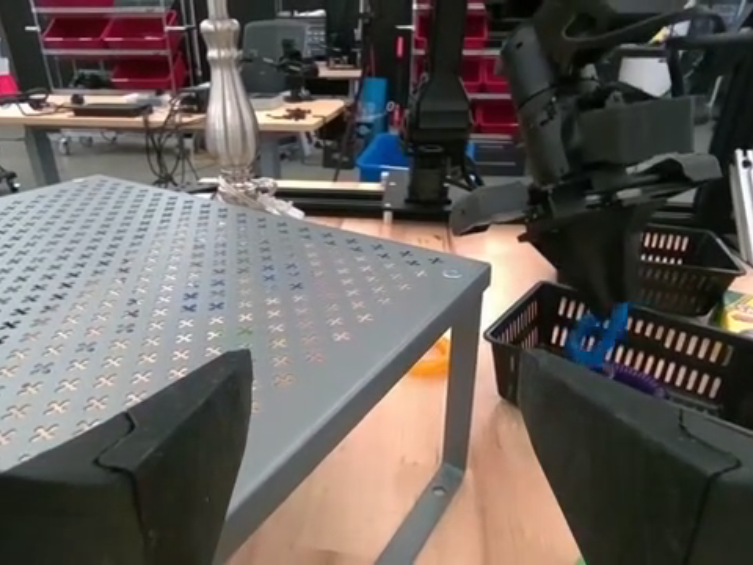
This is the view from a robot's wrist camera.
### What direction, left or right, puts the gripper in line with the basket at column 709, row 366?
right

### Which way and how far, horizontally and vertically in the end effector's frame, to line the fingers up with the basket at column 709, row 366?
right: 0.241m, then down: 0.114m

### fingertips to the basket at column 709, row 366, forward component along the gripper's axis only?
about 0.211m

